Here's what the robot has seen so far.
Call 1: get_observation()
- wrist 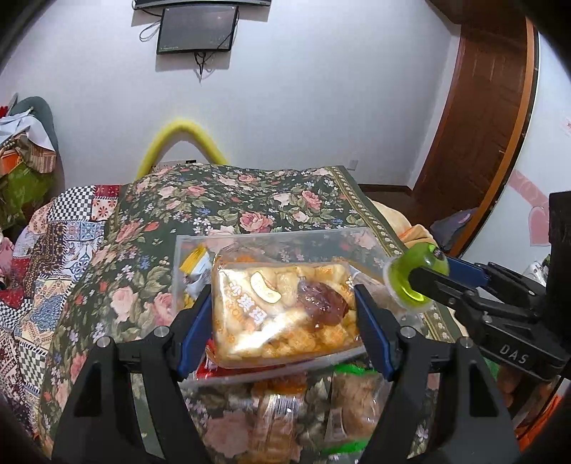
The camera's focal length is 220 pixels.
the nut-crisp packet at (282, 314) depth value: 9.2 cm
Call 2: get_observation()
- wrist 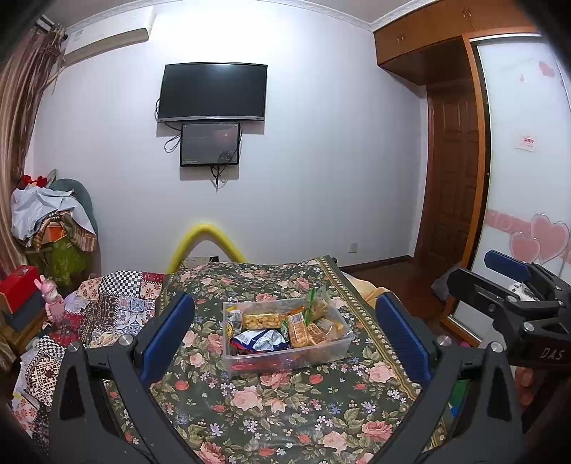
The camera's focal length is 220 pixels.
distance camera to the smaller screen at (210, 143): 128.2 cm
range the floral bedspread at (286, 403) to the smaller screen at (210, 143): 140.2 cm
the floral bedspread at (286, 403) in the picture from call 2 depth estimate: 29.5 cm
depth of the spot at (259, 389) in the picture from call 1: 18.2 cm
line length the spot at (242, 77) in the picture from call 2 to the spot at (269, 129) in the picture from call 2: 43.6 cm
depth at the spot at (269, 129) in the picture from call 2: 144.6 cm
